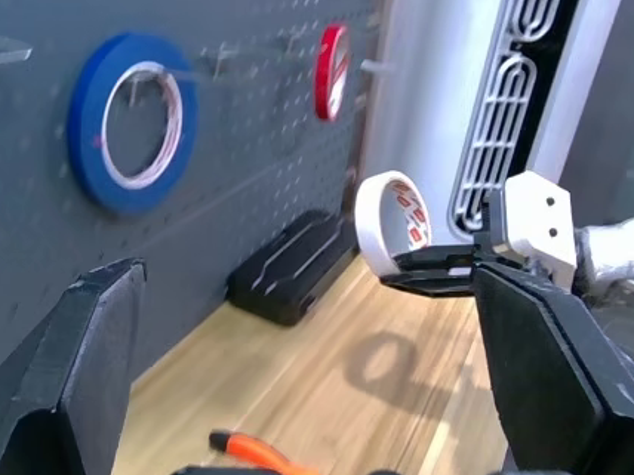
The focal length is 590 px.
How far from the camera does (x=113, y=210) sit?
391mm

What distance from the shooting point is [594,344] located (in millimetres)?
93

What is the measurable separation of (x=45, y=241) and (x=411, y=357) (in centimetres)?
34.9

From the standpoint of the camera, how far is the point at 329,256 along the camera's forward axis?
2.111 feet

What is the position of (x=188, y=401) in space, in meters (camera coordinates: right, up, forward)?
(-0.105, -0.134, 0.468)

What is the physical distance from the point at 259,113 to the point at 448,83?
0.445 m

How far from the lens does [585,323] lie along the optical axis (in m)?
0.098

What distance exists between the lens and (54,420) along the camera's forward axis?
76 millimetres

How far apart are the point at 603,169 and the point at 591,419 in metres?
1.762

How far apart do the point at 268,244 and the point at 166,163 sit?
0.816 ft

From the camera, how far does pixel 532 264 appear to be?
0.348 meters

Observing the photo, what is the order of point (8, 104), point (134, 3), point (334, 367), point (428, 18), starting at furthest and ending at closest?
point (428, 18) > point (334, 367) > point (134, 3) > point (8, 104)

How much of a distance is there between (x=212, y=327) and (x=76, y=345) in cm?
47.9

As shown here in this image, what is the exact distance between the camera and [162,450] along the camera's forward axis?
0.422 meters

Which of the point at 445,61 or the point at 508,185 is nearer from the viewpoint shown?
the point at 508,185

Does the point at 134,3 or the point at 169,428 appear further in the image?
the point at 169,428

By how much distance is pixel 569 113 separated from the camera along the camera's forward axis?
0.914 meters

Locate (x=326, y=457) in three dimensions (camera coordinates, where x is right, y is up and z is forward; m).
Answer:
(0.006, -0.166, 0.439)

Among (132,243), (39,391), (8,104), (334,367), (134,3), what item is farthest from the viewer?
(334,367)

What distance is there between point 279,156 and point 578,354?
0.544 metres

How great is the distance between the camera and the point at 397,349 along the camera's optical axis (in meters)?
0.565

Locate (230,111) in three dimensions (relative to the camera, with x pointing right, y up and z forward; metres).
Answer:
(-0.075, 0.108, 0.499)

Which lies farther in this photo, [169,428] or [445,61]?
[445,61]
